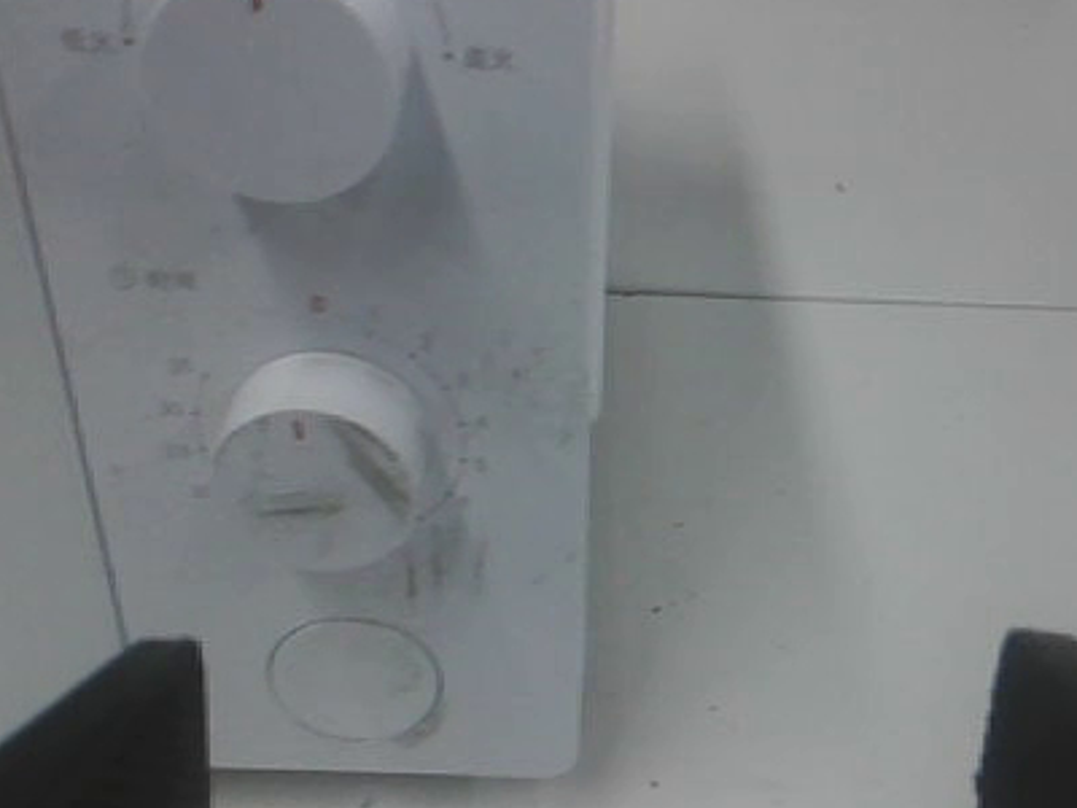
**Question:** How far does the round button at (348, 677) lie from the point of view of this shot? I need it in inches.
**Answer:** The camera is 11.0 inches from the round button at (348, 677).

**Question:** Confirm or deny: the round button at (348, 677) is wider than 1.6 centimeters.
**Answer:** yes

